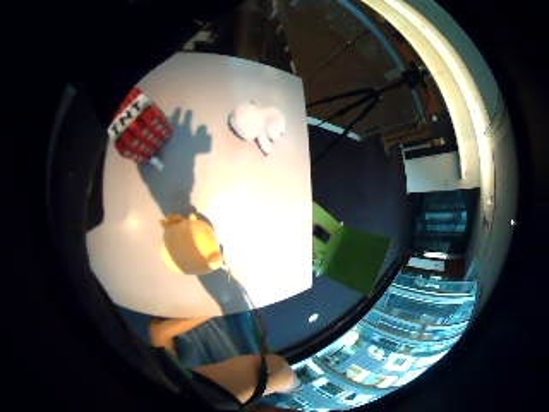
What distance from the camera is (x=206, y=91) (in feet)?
0.870

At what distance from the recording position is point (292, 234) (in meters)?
0.382

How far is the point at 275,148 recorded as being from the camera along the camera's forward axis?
1.199ft

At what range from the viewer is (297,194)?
1.302 feet

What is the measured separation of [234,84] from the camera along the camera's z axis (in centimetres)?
30.2

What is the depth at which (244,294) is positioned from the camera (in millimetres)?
303
